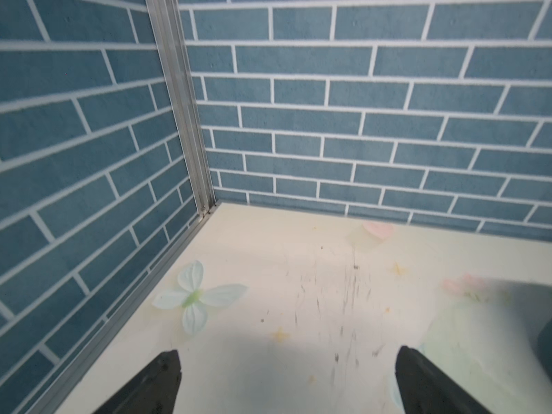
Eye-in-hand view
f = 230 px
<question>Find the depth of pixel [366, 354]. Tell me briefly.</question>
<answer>Maybe 9.2 inches.</answer>
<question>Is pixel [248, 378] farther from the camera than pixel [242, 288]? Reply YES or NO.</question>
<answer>NO.</answer>
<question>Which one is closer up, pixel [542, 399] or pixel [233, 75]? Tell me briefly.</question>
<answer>It's pixel [542, 399].</answer>
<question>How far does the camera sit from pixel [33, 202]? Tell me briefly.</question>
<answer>It's 10.0 inches away.</answer>
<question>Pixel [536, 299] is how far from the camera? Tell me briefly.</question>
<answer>10.9 inches, roughly.</answer>
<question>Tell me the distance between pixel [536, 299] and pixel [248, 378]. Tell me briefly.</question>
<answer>Just about 14.7 inches.</answer>
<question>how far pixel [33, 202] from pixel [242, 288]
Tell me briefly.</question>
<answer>I get 9.3 inches.</answer>
